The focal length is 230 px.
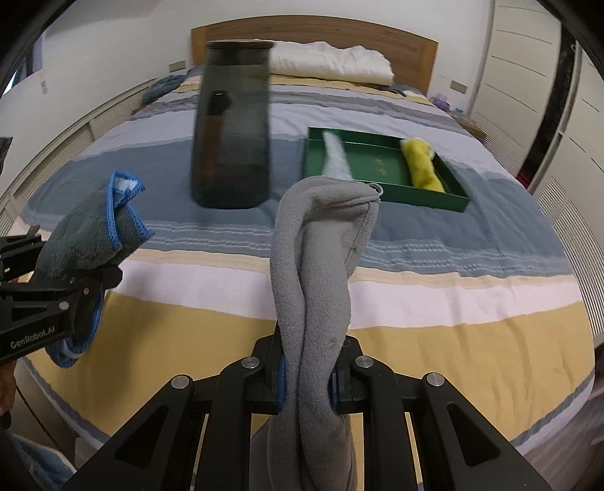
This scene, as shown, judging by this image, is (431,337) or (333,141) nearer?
(431,337)

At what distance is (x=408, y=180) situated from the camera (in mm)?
412

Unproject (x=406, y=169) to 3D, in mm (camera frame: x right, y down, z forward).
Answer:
(237, -185, 436)

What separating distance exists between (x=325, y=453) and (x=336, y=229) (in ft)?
0.34

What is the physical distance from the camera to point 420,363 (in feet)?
0.66

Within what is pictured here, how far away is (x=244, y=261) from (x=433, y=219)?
1.023ft

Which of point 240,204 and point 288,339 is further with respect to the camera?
point 240,204

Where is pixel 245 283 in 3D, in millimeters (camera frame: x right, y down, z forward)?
(-60, 31, 268)

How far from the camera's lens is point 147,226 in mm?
325

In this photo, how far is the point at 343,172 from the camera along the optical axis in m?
0.34

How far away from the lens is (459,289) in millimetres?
256

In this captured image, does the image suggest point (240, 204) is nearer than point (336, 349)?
No

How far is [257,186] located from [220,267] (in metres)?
0.14

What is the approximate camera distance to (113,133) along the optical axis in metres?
0.67

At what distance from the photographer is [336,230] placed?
116 millimetres

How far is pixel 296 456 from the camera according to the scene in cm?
7.2

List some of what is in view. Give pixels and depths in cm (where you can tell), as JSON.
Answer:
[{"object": "striped bed", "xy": [434, 313], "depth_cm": 23.5}, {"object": "folded grey cloth", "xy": [321, 264], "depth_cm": 10.1}, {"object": "green tray", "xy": [381, 166], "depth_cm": 43.7}, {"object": "yellow cloth roll", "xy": [421, 166], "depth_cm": 37.7}, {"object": "pale rolled cloth", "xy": [336, 158], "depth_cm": 37.2}, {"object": "dark translucent bin", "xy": [232, 139]}]

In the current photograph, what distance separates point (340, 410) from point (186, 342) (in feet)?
0.68
